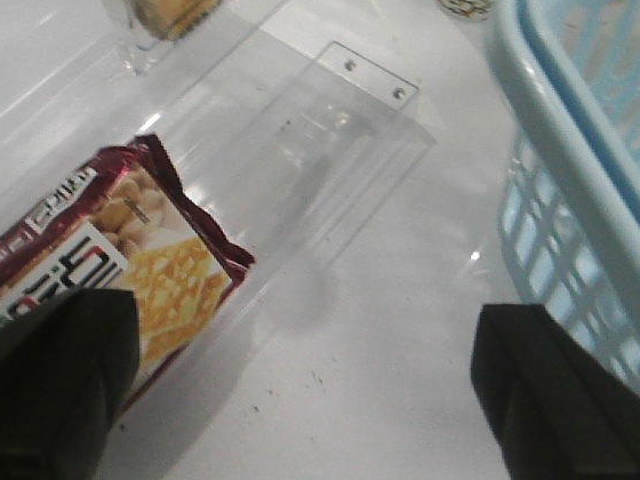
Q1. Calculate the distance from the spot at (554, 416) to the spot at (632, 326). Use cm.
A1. 11.3 centimeters

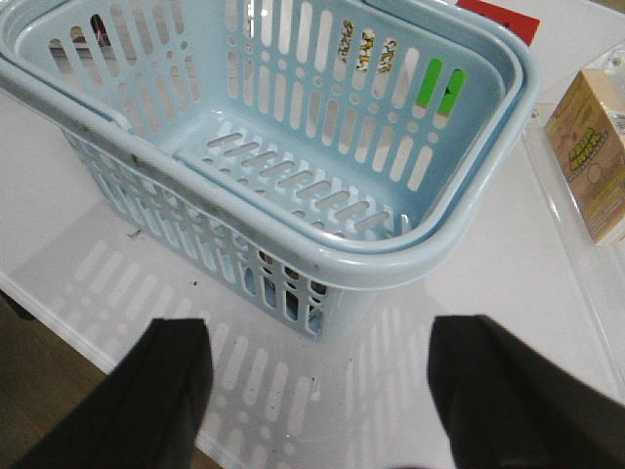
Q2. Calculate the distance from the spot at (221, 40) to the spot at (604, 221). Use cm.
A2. 38.9 centimeters

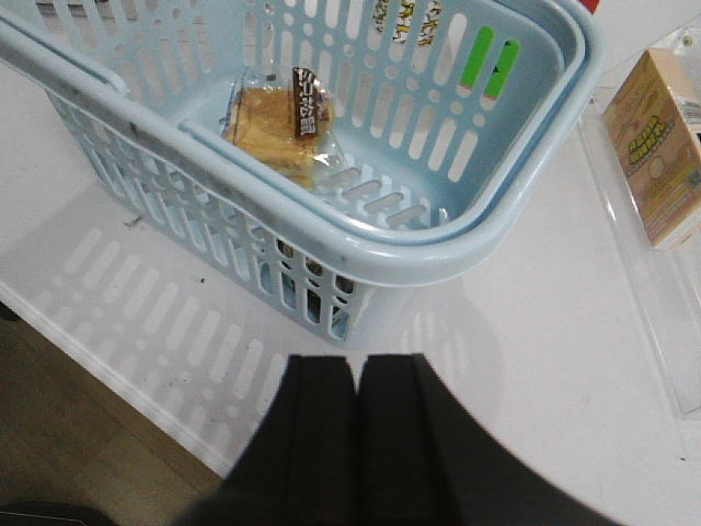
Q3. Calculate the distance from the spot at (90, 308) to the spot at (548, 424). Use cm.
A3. 32.9 centimeters

